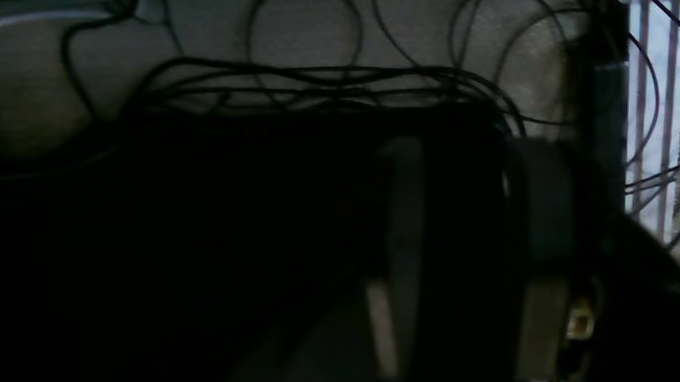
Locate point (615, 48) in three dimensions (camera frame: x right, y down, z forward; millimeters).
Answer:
(282, -149, 540)

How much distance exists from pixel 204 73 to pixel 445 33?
28.5 cm

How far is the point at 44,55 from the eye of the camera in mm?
759

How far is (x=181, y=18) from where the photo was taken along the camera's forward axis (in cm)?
69.6

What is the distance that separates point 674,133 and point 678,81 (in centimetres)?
6.2

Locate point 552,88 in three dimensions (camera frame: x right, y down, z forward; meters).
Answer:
(0.246, -0.120, 0.627)

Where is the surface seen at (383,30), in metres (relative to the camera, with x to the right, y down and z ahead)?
(0.052, -0.179, 0.645)

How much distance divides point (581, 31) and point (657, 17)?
85 mm

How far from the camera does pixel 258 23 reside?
2.217 ft

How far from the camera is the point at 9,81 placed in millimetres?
787

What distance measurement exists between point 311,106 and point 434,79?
15.2cm

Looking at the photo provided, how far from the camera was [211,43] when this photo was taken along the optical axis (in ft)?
2.303

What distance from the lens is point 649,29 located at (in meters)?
0.526

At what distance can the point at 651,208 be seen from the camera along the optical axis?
2.064 feet

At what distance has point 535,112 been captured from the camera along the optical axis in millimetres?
645

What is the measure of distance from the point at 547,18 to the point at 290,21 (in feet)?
0.935

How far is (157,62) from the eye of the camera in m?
0.730

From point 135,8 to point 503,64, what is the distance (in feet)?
1.271
